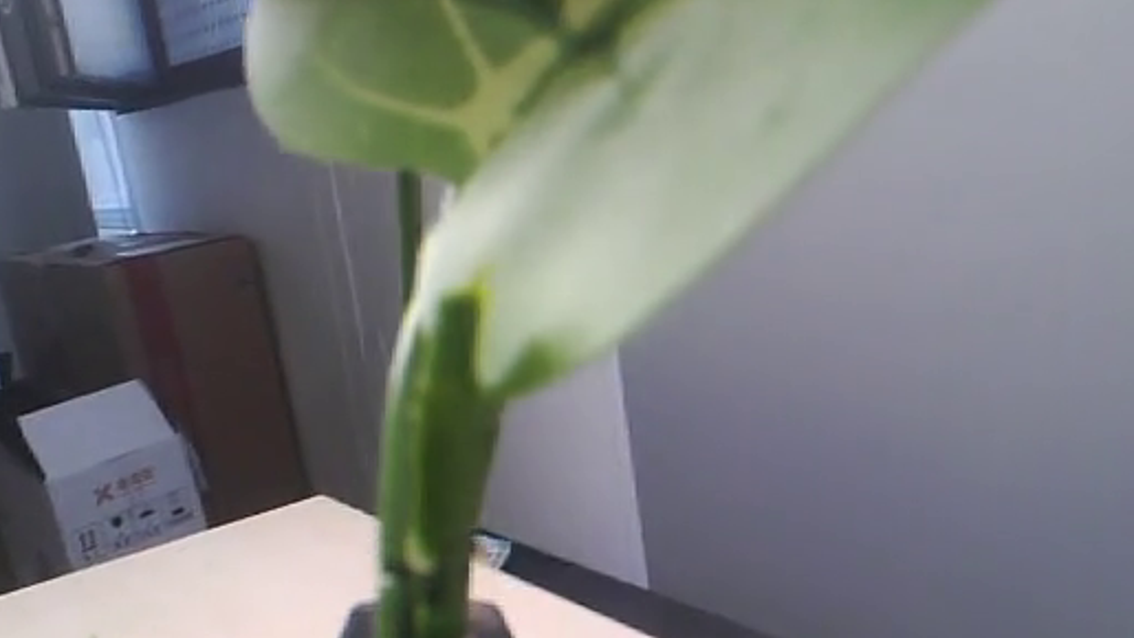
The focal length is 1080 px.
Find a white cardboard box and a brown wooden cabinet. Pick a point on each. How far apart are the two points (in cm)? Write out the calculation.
White cardboard box: pixel (115, 471), depth ≈ 166.5 cm
Brown wooden cabinet: pixel (179, 357), depth ≈ 186.3 cm
Offset in the image plane ≈ 18.9 cm
Depth offset = 186.3 - 166.5 = 19.8 cm
Total distance = √(offset in the image plane² + depth offset²) = √(18.9² + 19.8²) = 27.4 cm
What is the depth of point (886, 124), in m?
0.804
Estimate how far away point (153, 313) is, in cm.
183.6
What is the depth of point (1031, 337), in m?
0.747
